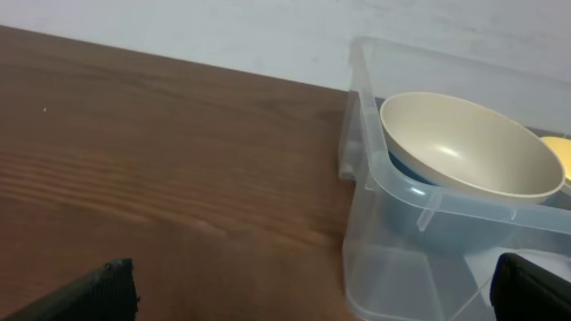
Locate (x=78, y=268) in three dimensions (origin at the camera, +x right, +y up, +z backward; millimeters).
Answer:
(-148, -77, -279)

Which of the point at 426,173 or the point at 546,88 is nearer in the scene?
the point at 426,173

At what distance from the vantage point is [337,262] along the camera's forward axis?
319mm

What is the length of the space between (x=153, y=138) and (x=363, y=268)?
0.277m

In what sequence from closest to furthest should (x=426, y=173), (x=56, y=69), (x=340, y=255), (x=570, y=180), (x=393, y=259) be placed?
(x=393, y=259) → (x=426, y=173) → (x=340, y=255) → (x=570, y=180) → (x=56, y=69)

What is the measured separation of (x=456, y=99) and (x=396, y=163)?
14.1 cm

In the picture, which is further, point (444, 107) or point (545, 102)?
point (545, 102)

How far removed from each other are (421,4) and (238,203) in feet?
1.295

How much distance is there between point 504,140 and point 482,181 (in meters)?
0.047

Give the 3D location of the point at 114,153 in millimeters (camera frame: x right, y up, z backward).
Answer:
(-173, 7, -389)

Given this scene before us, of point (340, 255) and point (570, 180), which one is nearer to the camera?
point (340, 255)

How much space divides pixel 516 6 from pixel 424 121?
0.967 feet

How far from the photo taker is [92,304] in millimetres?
83

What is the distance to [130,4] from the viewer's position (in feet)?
1.828

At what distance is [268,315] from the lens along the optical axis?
0.271 m

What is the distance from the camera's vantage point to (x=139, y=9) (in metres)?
0.562

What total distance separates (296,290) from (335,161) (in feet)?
0.617

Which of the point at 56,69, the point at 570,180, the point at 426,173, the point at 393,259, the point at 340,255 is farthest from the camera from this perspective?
the point at 56,69

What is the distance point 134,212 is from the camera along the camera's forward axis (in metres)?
0.330

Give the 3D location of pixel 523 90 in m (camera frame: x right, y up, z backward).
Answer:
(0.273, 0.080, -0.408)

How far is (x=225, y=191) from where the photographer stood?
37.0cm

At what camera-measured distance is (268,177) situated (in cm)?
39.8

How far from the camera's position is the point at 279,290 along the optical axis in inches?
11.38
